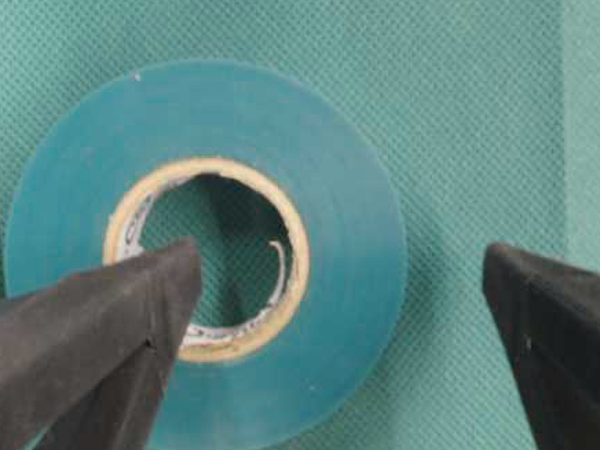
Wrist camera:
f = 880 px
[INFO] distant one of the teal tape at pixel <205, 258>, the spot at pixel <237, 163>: The teal tape at pixel <205, 258>
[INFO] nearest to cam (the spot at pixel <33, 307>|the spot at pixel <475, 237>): The spot at pixel <33, 307>
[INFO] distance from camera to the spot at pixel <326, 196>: 14.7 cm
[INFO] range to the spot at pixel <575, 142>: 16.7 cm
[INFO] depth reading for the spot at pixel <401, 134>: 16.7 cm
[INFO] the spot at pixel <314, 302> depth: 15.0 cm
